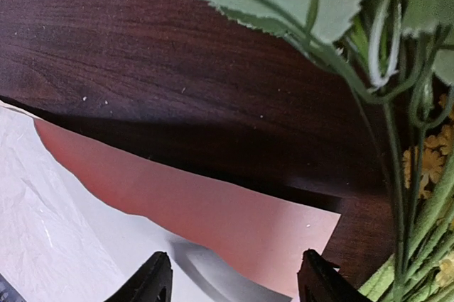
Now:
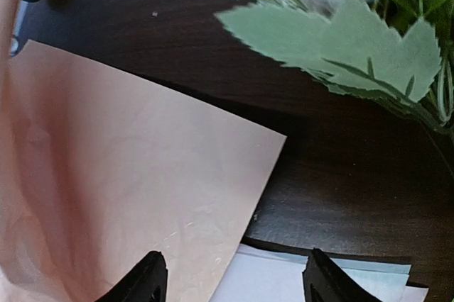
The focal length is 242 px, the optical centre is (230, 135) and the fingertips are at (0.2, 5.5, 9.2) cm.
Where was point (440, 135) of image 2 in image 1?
[366, 102]
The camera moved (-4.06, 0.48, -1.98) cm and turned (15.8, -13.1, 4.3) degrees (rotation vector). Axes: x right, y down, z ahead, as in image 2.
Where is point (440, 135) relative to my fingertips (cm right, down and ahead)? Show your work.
Match in image 1: (366, 102)
Lens distortion: too large to triangulate
Depth by eye ≈ 11.2 cm
Right of the camera ≈ 13.2 cm
Down from the camera ≈ 0.0 cm
Offset = (right, down, depth) - fingertips = (13.2, 0.0, 11.2) - (0.2, 5.5, 9.2) = (13.0, -5.5, 2.0) cm
Is that point where the fingertips would close? no
